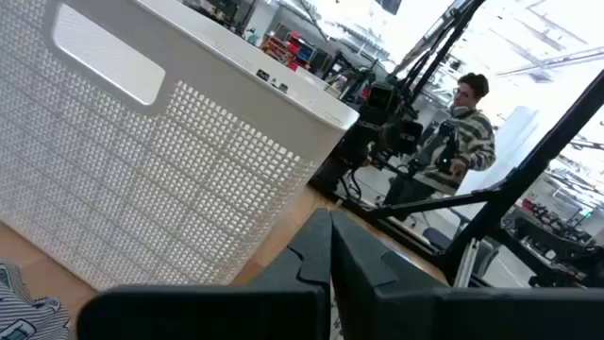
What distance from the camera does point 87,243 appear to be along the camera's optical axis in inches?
9.16

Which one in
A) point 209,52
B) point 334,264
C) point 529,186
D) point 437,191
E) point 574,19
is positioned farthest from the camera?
point 574,19

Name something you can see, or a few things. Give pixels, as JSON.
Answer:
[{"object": "table", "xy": [267, 247]}]

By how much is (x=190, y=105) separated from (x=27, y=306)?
0.461 ft

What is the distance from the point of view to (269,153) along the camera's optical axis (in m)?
0.178

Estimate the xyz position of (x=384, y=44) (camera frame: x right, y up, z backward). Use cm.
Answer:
(120.9, 191.7, -457.6)

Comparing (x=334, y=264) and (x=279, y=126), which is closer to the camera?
(x=334, y=264)

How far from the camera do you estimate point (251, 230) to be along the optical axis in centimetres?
20.2

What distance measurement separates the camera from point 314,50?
458.3 centimetres

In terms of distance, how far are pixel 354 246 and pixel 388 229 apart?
2.392 ft

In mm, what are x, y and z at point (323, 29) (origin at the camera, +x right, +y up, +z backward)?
(295, 2202, -4704)

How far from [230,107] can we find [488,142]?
8.055 feet

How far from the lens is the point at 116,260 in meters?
0.230

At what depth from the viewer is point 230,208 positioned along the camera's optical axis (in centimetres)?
19.4

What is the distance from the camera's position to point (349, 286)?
75mm

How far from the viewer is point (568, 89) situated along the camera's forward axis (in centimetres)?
416.9

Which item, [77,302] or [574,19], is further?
[574,19]

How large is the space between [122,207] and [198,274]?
72 mm
